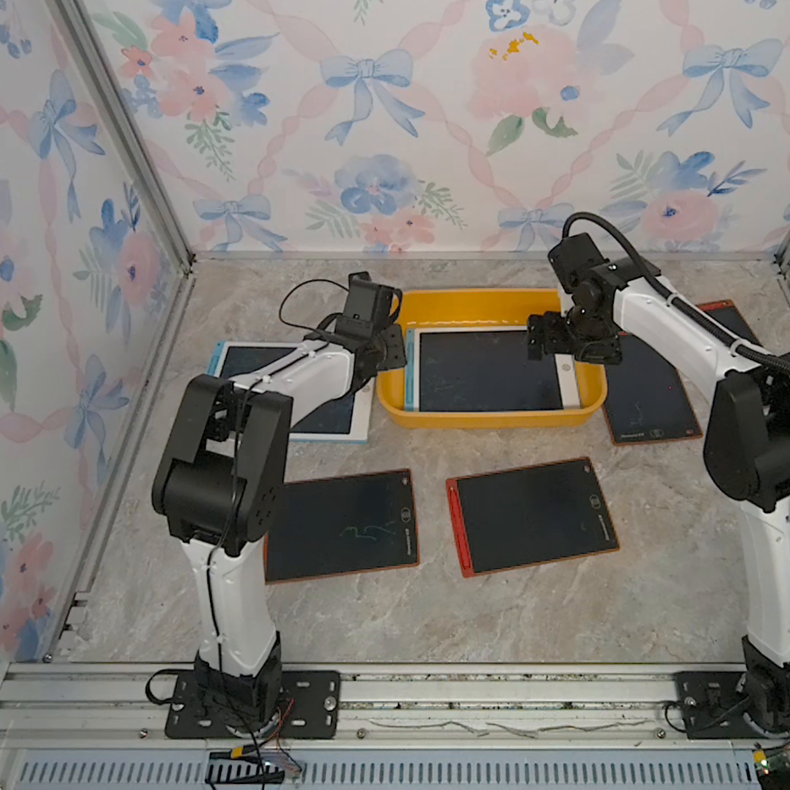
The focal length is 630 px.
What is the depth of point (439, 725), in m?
0.746
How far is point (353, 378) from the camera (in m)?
0.735
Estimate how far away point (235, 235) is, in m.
1.235
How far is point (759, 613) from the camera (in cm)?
65.5
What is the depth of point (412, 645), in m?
0.801
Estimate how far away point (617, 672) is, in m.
0.788
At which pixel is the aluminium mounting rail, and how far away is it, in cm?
(388, 709), 76.9 cm
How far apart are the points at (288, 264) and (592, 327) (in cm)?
64.4
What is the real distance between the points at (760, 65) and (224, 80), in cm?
82.7
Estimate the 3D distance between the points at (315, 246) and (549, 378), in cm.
53.7
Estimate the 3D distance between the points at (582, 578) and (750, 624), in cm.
22.8
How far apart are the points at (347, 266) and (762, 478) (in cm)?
83.5
